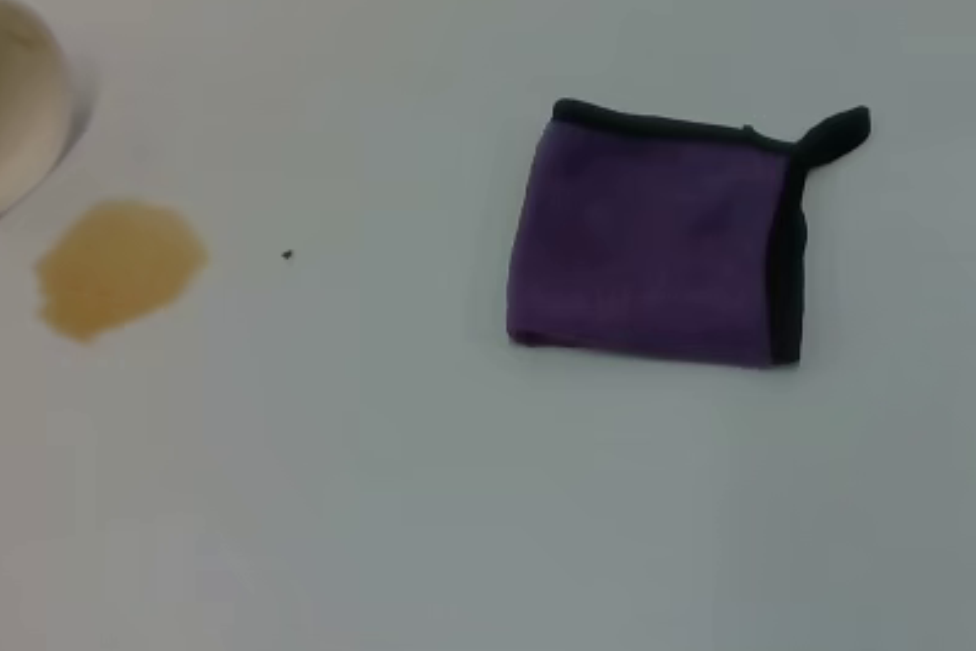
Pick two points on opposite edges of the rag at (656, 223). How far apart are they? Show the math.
Real size ≈ 11.4 cm
Opposite edges: (521, 211), (806, 238)
Apparent size = √((806 - 521)² + (238 - 211)²) = 286 px
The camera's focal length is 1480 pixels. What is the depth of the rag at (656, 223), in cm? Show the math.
Depth = focal length × real size / apparent size = 1480 × 11.4 / 286 = 59.0 cm
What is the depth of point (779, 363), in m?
0.569
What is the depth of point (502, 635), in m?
0.510
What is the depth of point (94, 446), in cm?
55.0
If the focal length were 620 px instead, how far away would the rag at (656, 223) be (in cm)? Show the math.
Depth = focal length × real size / apparent size = 620 × 11.4 / 286 = 24.7 cm
